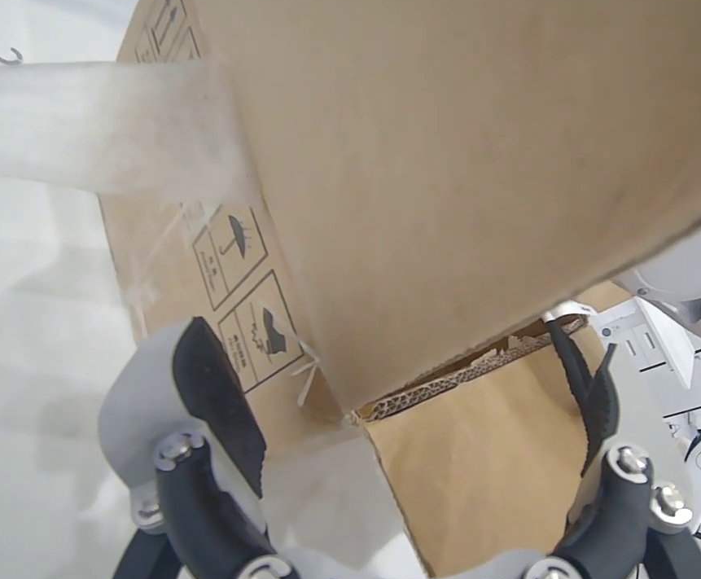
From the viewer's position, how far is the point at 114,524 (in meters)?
0.200

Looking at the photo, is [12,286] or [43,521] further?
[12,286]

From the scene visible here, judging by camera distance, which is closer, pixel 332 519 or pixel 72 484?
pixel 72 484

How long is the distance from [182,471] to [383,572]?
0.264 metres

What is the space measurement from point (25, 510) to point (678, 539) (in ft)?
0.834

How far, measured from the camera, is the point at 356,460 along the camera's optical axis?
304 millimetres

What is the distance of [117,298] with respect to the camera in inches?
10.19

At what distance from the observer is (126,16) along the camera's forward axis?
14.64 inches

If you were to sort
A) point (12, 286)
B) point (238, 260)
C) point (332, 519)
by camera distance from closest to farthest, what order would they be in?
point (238, 260) → point (12, 286) → point (332, 519)

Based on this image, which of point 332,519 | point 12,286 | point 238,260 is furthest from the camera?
point 332,519

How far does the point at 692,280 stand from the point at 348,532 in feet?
0.910

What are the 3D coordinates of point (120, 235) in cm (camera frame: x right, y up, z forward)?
(-13.7, 3.2, 25.4)

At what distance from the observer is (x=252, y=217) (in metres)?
0.143

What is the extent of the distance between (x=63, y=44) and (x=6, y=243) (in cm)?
17.9

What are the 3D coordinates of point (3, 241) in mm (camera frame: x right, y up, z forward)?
(-191, 26, 236)

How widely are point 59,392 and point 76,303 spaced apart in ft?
0.176

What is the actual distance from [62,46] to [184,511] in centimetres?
37.6

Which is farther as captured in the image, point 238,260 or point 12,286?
point 12,286

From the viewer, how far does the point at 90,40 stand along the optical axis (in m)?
0.338

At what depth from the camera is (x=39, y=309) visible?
23.1cm

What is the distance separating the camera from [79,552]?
0.614ft

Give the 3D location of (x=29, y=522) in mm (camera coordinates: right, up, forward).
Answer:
(-149, -107, 183)

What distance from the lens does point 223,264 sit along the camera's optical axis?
0.531 feet
